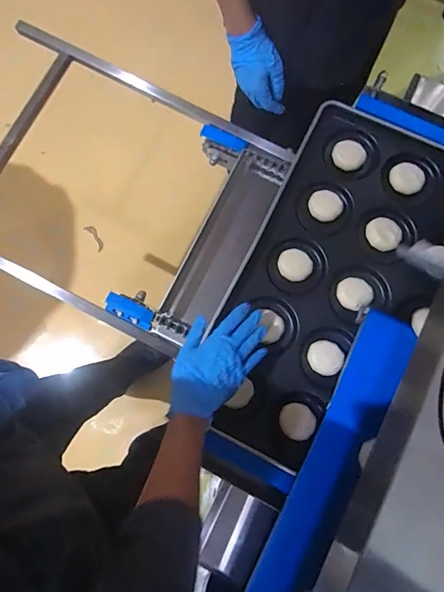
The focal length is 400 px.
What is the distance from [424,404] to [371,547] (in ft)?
0.438

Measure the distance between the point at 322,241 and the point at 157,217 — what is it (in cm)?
87.2

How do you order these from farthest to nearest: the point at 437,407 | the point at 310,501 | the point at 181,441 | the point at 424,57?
the point at 424,57, the point at 310,501, the point at 181,441, the point at 437,407

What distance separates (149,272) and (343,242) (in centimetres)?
86.3

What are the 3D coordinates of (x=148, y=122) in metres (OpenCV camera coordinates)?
(-0.273, -0.641, 1.456)

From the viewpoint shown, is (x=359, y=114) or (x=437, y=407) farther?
(x=359, y=114)

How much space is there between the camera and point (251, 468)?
1.970 feet

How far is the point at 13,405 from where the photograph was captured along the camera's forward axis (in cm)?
51.2

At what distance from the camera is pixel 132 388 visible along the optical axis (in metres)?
1.317

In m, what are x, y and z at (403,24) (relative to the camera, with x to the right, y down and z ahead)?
(0.742, -1.111, 1.590)

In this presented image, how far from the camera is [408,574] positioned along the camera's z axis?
12.94 inches

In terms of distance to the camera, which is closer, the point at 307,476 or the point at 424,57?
the point at 307,476

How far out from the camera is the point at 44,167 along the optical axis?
151.2 centimetres

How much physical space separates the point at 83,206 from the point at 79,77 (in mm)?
445

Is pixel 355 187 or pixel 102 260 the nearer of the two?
pixel 355 187

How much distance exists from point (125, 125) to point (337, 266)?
3.693ft

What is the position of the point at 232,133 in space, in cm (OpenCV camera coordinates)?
(2.0, -30.6, 74.0)

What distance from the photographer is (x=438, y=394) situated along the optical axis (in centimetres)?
36.6

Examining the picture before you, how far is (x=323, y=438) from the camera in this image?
58.3 centimetres

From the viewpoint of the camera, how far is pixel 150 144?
146.9 cm

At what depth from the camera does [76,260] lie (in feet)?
4.559

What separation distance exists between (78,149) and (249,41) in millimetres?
1062

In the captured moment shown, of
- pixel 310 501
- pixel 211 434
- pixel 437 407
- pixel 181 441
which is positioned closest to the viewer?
pixel 437 407
